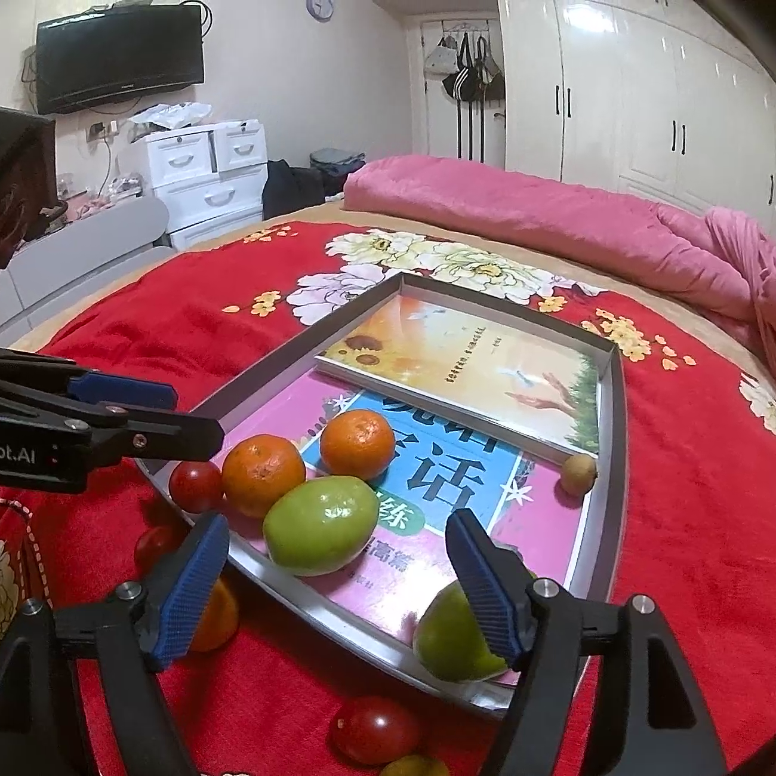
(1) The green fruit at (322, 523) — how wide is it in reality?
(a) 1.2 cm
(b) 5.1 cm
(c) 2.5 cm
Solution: (b) 5.1 cm
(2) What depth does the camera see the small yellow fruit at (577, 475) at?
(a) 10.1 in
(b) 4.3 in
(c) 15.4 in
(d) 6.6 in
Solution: (d) 6.6 in
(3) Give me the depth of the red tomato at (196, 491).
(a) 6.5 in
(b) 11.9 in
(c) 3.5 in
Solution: (a) 6.5 in
